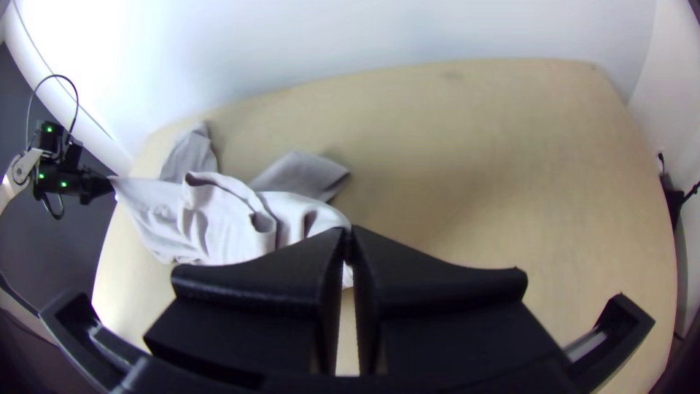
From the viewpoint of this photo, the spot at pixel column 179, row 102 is 0.538 m away.
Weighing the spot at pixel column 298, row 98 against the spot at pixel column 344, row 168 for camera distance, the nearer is the spot at pixel column 344, row 168.
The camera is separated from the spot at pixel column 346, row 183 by 0.294 m.
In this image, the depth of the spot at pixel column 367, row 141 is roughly 0.320 m.
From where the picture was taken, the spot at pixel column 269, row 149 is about 0.376 m away.
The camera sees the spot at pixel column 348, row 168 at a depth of 0.305 m.
